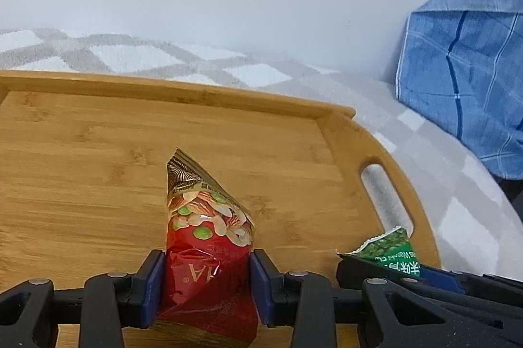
Q: Suppose a robot drags the green packet at column 389, row 249 a little to the left. Relative to the image, is that toward the centre or away from the centre?
A: toward the centre
Q: Is pulling the red nut snack packet at column 207, row 305 to the right in the photo a way to move it away from the green packet at column 389, row 249?
A: no
Q: To tow the wooden tray at column 51, row 184 toward the nearer side edge of the picture, do you pull it left?
A: yes
